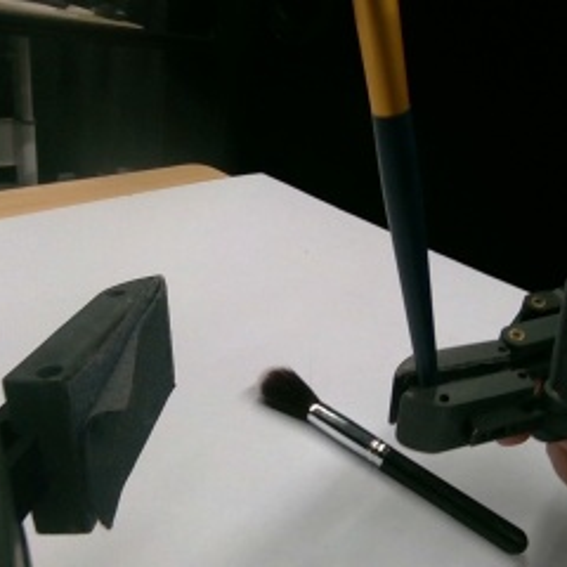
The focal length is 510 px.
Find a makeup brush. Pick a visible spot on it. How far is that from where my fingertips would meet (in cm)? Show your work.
Where the fingertips would meet: pixel (356, 318), depth ~ 11.4 cm
Makeup brush: pixel (289, 395), depth ~ 27.8 cm
Forward = object depth - fingertip depth = 27.8 - 11.4 = 16.4 cm
Right of the fingertips ~ -2.2 cm
Down from the fingertips ~ 5.3 cm
Total distance = sqrt(forward**2 + right**2 + down**2) = sqrt(16.4**2 + (-2.2)**2 + 5.3**2) = 17.4 cm
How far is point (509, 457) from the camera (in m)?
0.29
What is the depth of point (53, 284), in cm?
34.1
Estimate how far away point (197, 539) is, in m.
0.21
